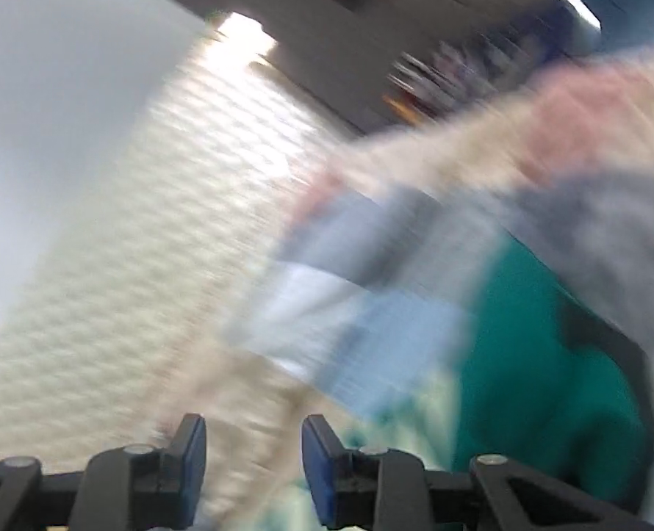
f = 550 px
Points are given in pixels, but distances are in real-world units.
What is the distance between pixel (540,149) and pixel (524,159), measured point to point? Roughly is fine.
Around 3 centimetres, point to point.
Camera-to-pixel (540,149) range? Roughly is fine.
The depth is 56 centimetres.
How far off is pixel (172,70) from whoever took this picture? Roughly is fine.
118 centimetres.
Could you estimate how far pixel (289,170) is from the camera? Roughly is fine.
118 centimetres from the camera.
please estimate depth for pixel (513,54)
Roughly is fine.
Roughly 113 centimetres.
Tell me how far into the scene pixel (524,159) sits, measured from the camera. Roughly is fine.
Roughly 59 centimetres from the viewpoint.
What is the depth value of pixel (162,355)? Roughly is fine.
About 107 centimetres from the camera.
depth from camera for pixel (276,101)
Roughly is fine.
Estimated at 118 centimetres.
